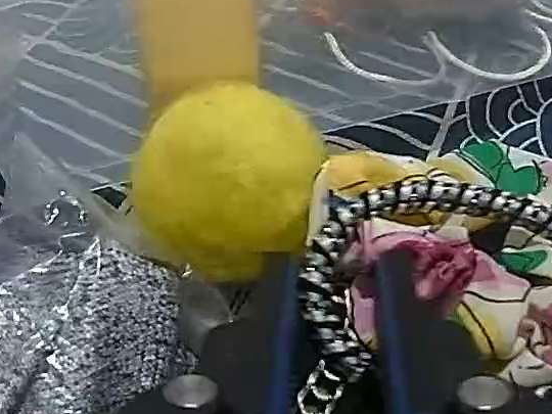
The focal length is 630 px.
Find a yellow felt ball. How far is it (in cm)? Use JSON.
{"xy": [228, 161], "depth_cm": 13.1}
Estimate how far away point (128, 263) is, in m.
0.124
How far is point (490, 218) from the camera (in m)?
0.128
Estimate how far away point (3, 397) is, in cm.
10.0
